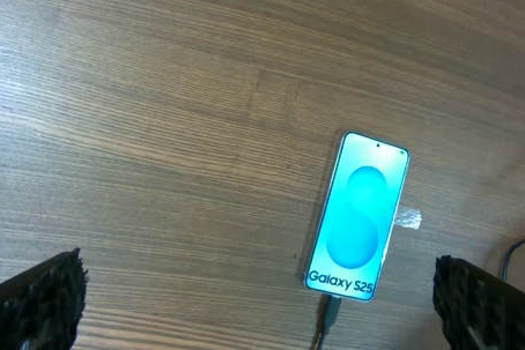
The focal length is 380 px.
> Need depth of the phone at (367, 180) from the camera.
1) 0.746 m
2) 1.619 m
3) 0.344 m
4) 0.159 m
3)
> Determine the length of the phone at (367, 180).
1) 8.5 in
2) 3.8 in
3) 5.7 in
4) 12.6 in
3)
